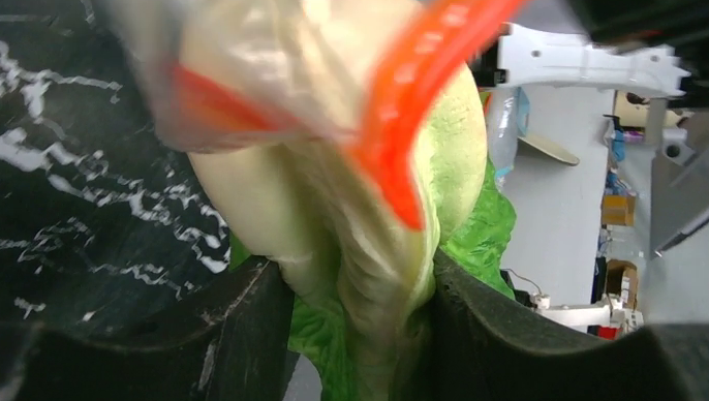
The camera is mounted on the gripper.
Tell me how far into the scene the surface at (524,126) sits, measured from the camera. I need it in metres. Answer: about 2.650 metres
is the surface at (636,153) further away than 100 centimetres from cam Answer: yes
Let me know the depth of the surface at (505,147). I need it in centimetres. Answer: about 100.8 centimetres
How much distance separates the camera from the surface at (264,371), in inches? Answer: about 4.1 inches
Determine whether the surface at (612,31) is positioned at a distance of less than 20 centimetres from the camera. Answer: yes
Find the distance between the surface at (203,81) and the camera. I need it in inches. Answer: about 3.5 inches
